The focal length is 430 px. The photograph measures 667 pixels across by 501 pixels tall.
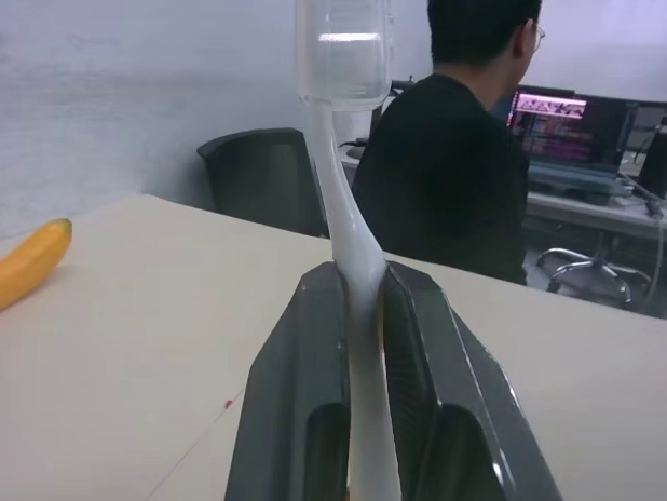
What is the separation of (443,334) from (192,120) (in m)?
0.873

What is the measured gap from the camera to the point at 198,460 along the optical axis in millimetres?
305

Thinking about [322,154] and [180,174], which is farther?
[180,174]

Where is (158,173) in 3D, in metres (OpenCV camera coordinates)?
(-0.334, -0.147, 0.807)

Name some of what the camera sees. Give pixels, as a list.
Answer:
- person [451,175]

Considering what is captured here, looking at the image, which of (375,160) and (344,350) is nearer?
(344,350)

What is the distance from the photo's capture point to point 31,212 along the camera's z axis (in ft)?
1.975

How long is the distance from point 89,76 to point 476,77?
685mm

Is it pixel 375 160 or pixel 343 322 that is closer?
pixel 343 322

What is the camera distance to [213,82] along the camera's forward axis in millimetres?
859

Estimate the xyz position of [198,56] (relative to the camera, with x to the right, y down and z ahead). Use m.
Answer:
(-0.263, -0.378, 0.821)

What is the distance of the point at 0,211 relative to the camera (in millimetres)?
559

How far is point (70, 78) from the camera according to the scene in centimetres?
62.3

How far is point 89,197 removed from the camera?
2.273 feet

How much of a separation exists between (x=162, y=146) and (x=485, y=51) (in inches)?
25.19

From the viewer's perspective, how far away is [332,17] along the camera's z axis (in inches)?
4.40

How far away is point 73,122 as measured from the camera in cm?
64.2

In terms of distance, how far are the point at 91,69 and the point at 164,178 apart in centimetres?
22.7
